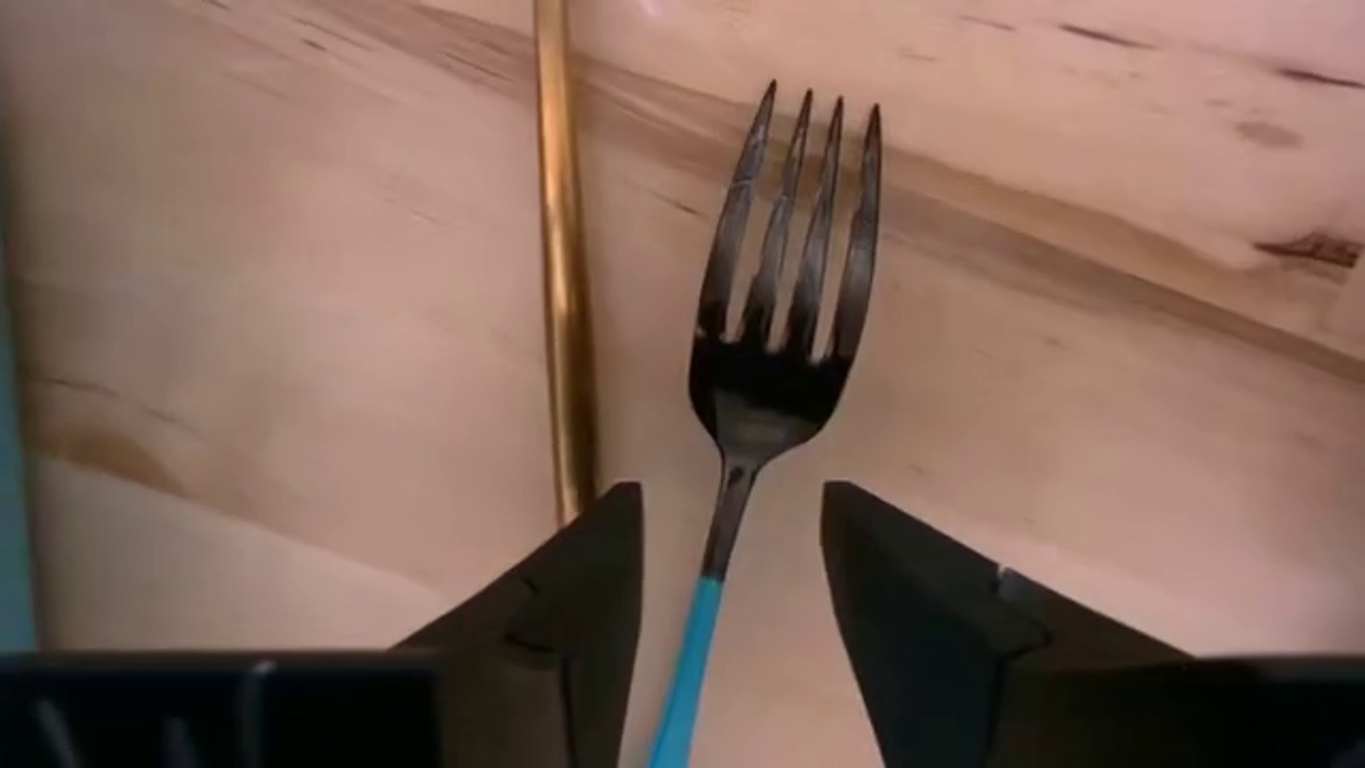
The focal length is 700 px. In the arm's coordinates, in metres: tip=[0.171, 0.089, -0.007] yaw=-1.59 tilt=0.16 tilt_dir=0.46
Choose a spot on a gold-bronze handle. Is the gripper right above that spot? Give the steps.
Gold-bronze handle: pixel (566, 257)
Going straight down, the gripper lands at: (745, 496)
Error right in the image ≈ -0.030 m
Error up in the image ≈ 0.037 m
Image right, in the arm's axes = (cos(yaw), sin(yaw)) = (cos(-1.59), sin(-1.59)) = (-0.019, -1.000)
Image up, in the arm's axes = (-sin(yaw), cos(yaw)) = (1.000, -0.019)
Move = error right × image right + error up × image up = -0.030 × (-0.019, -1.000) + 0.037 × (1.000, -0.019) = (0.038, 0.029) m
New position = tip + move = (0.171, 0.089) + (0.038, 0.029) = (0.209, 0.118) m
Length of the move = √(0.038² + 0.029²) = 0.048 m
Lined up (within 0.02 m)? 0.048 ≥ 0.02, so no
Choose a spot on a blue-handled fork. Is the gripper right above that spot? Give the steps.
Blue-handled fork: pixel (751, 406)
Going straight down, the gripper lands at: (745, 496)
Error right in the image ≈ 0.001 m
Error up in the image ≈ 0.015 m
Image right, in the arm's axes = (cos(yaw), sin(yaw)) = (cos(-1.59), sin(-1.59)) = (-0.019, -1.000)
Image up, in the arm's axes = (-sin(yaw), cos(yaw)) = (1.000, -0.019)
Move = error right × image right + error up × image up = 0.001 × (-0.019, -1.000) + 0.015 × (1.000, -0.019) = (0.015, -0.001) m
New position = tip + move = (0.171, 0.089) + (0.015, -0.001) = (0.186, 0.088) m
Length of the move = √(0.015² + (-0.001)²) = 0.015 m
Lined up (within 0.02 m)? 0.015 < 0.02, so yes
